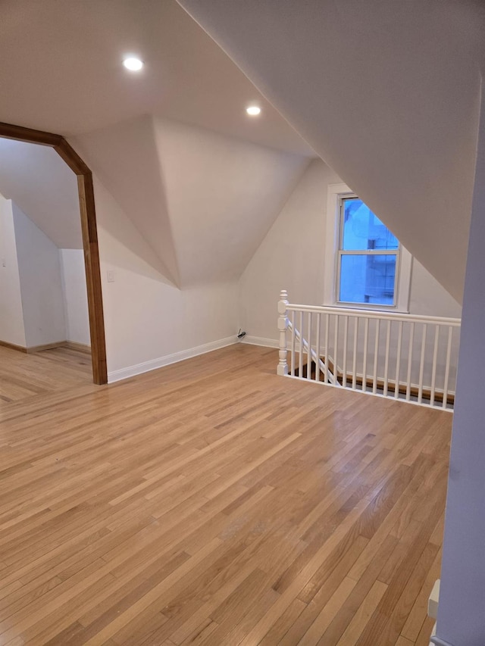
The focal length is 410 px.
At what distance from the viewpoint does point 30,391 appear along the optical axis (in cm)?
396

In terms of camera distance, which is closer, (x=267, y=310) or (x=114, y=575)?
(x=114, y=575)

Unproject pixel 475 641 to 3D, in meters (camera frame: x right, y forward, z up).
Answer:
(0.56, 0.98, -0.76)

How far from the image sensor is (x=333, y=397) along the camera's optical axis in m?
3.68

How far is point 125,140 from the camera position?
11.0ft

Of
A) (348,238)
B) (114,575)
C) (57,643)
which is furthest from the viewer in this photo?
(348,238)

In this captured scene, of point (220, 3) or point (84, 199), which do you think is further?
point (84, 199)

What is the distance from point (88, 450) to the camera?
278cm

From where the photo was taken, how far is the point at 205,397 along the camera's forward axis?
12.3ft

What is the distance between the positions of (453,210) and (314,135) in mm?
661

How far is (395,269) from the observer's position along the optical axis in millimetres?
4566

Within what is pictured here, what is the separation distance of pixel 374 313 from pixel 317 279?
60.1 inches

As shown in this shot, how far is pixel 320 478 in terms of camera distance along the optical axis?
7.95 feet

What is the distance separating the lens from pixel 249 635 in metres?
1.46

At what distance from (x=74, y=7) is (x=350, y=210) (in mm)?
3713

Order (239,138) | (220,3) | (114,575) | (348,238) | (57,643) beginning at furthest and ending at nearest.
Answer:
(348,238) → (239,138) → (114,575) → (57,643) → (220,3)

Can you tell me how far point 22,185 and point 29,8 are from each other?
3.43 meters

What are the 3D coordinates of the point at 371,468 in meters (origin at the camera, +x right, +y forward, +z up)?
(0.80, 2.54, -0.90)

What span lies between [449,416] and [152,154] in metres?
3.15

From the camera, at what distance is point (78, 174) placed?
3.78 m

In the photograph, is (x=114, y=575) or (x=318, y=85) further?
(x=114, y=575)

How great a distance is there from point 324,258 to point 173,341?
2070mm

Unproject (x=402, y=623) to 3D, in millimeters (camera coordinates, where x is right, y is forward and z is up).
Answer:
(589, 1513, -1106)
